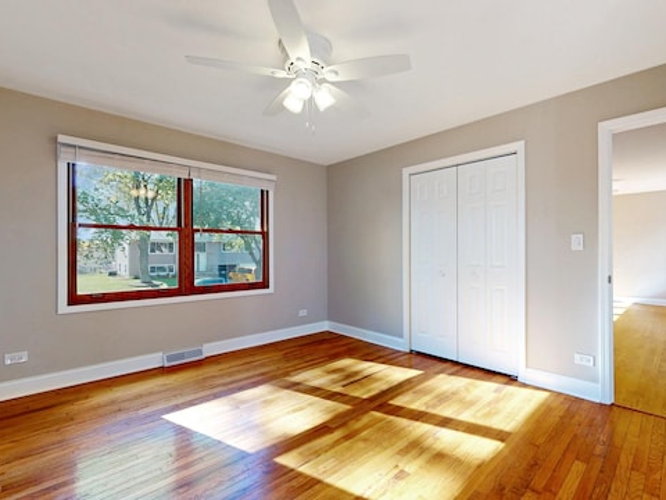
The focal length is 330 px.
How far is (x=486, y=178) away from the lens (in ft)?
10.5

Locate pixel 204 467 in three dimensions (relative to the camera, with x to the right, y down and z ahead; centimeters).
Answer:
(-70, 121, 197)

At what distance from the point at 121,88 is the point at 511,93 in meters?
3.24

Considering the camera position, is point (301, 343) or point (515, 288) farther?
point (301, 343)

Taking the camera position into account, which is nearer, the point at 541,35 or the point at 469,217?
the point at 541,35

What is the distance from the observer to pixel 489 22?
6.12 feet

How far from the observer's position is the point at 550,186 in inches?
106

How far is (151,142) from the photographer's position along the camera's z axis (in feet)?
12.2

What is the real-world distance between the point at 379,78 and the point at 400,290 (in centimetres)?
245

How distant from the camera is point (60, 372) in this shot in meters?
3.28

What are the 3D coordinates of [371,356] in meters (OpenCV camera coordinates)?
(0.46, 1.22, 3.83)

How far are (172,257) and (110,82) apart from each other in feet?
5.74

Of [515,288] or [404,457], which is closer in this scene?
[404,457]

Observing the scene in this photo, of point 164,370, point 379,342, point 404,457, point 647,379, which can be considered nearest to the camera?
point 404,457

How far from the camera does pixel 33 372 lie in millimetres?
3187

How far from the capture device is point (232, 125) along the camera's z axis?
146 inches

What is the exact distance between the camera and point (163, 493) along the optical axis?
1778 mm

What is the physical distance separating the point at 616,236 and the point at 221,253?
8.23 m

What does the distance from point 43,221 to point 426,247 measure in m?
3.64

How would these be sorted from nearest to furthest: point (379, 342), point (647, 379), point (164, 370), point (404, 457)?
point (404, 457)
point (647, 379)
point (164, 370)
point (379, 342)

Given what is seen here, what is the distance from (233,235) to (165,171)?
1015 millimetres

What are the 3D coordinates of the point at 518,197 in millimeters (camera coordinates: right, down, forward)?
(1733, -485, 2913)

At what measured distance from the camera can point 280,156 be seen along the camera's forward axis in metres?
4.67
